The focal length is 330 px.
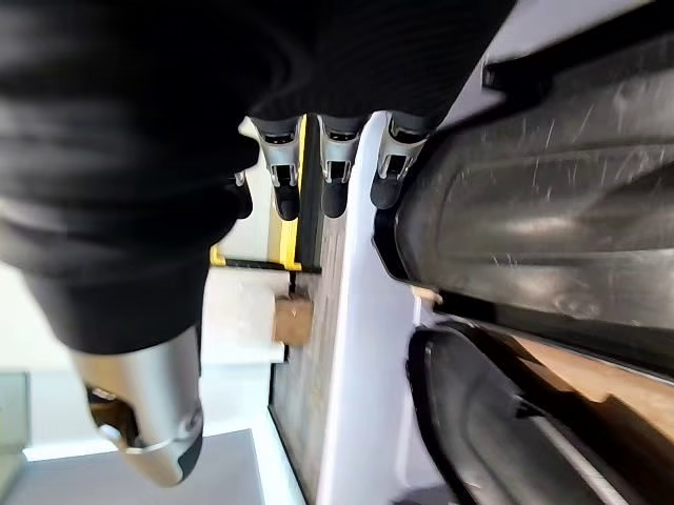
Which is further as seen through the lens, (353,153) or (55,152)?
(353,153)

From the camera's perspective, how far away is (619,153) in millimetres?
151

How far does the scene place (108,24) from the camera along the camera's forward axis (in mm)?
39

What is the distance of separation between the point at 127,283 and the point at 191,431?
0.046 meters

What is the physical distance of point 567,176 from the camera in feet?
0.561

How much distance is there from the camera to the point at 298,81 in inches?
2.57

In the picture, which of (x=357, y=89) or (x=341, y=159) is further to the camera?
(x=341, y=159)

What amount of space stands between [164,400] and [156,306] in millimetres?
26

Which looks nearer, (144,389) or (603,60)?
(144,389)

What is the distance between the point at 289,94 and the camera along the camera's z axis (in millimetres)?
70

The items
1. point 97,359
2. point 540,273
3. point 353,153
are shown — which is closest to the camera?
point 97,359

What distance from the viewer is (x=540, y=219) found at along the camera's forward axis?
0.590 feet

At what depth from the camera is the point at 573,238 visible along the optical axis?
0.165 metres

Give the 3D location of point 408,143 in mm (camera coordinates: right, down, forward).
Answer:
(32, -47, 124)

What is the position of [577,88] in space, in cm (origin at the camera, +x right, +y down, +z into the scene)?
(12.9, -9.0, 16.6)

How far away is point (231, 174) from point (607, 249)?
174 mm

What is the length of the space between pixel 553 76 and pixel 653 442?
19.0 centimetres

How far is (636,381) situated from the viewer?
0.526 ft

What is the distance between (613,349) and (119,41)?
20.1 cm

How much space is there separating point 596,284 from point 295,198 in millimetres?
150

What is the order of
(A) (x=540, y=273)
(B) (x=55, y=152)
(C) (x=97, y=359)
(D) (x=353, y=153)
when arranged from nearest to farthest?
(B) (x=55, y=152) < (C) (x=97, y=359) < (D) (x=353, y=153) < (A) (x=540, y=273)

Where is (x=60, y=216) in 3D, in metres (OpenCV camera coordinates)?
(-0.038, -0.008, 0.049)

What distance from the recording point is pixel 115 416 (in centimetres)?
7.3
